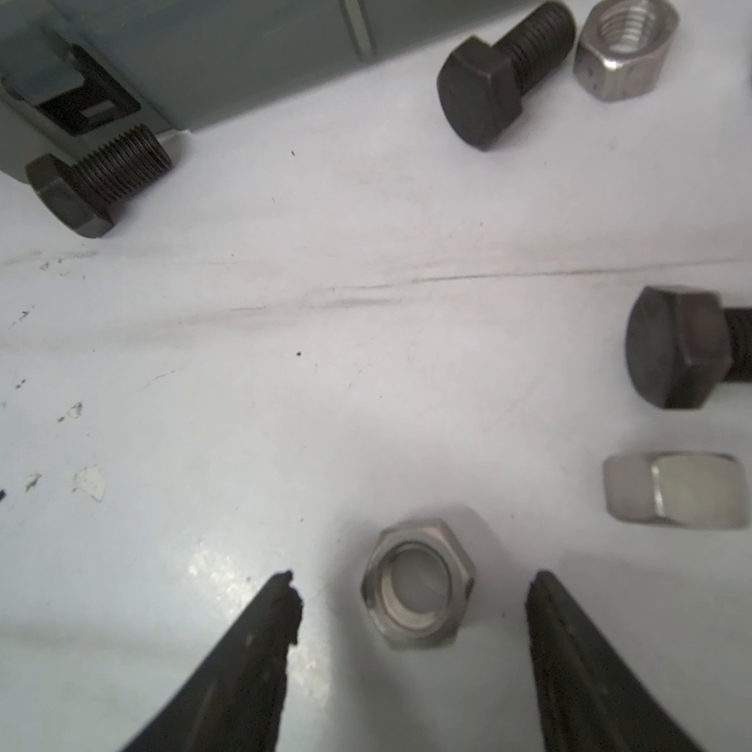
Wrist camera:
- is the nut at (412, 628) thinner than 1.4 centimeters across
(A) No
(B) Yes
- (A) No
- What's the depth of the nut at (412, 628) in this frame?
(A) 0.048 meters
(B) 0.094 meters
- (B) 0.094 meters
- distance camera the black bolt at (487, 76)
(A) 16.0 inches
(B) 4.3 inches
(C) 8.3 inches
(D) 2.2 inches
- (B) 4.3 inches
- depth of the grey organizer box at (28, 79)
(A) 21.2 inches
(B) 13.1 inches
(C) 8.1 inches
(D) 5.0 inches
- (D) 5.0 inches
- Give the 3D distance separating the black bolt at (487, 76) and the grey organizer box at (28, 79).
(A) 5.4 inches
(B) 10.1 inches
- (A) 5.4 inches
